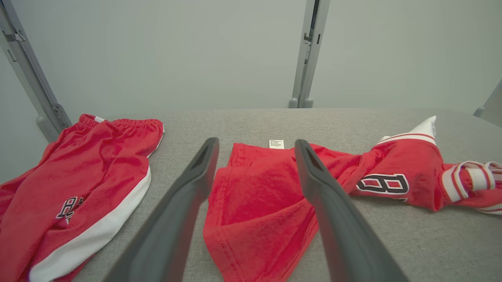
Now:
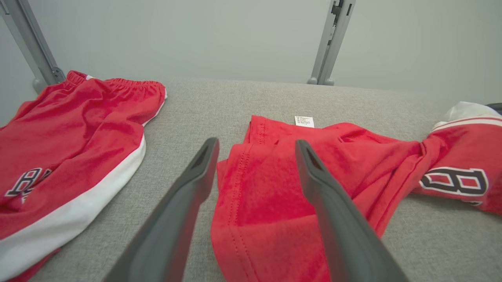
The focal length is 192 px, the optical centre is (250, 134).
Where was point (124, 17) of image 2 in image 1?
[121, 57]
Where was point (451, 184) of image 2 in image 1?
[380, 186]
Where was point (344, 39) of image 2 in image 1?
[317, 63]
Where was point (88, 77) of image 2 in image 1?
[97, 119]
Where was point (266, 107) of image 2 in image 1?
[246, 134]
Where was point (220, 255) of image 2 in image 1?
[209, 245]
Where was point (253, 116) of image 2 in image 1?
[234, 144]
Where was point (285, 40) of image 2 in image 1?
[265, 68]
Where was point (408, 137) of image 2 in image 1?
[359, 150]
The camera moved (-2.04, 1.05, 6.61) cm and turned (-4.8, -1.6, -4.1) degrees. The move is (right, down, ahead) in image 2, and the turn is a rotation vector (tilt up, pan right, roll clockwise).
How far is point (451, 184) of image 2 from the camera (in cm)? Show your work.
In image 1: (380, 186)
Lens distortion: too large to triangulate
Depth ≈ 16.3 cm
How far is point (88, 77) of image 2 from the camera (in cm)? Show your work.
In image 1: (97, 119)
Lens distortion: too large to triangulate
Depth ≈ 30.0 cm
